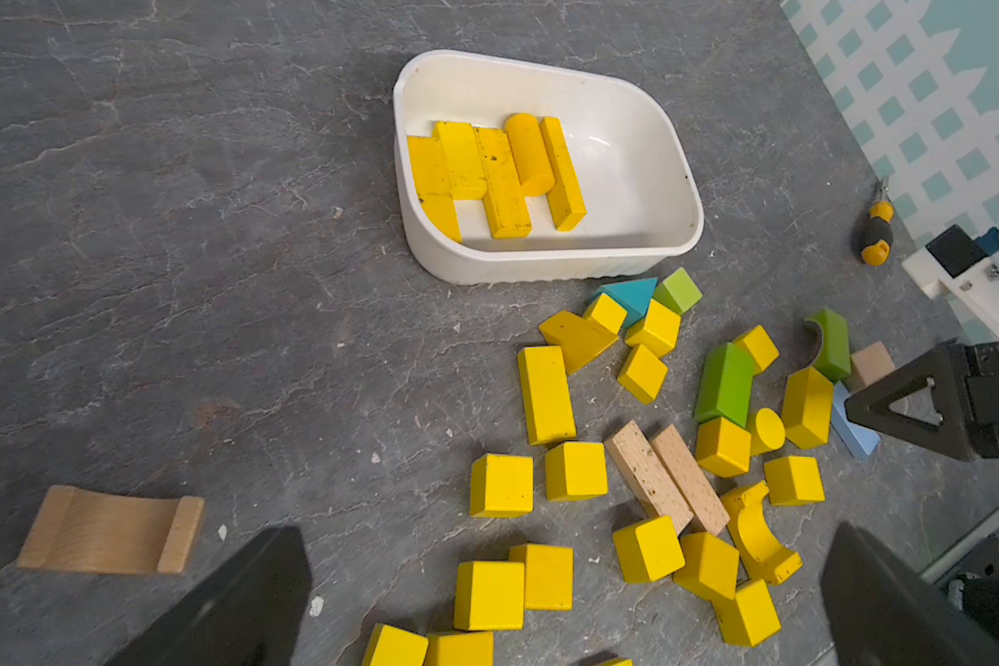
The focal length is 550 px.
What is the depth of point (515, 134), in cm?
45.3
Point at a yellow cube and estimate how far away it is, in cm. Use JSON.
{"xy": [393, 659], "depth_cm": 26.4}
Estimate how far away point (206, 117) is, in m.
0.37
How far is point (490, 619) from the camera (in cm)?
28.7
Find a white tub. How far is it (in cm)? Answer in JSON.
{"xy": [643, 223], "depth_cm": 50.2}
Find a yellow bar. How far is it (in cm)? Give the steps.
Pixel: (566, 203)
Endpoints: (542, 120), (573, 228)
Size in pixels = √((573 - 542)² + (228 - 120)²) = 112 px
Real size ≈ 9.1 cm
Distance from the camera = focal length × real size / size in pixels = 550 × 9.1 / 112 = 44.7 cm
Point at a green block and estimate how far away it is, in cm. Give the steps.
Pixel: (729, 363)
Endpoints: (721, 417), (731, 343)
Size in pixels = √((731 - 721)² + (417 - 343)²) = 75 px
Real size ≈ 5.9 cm
Distance from the camera = focal length × real size / size in pixels = 550 × 5.9 / 75 = 43.3 cm
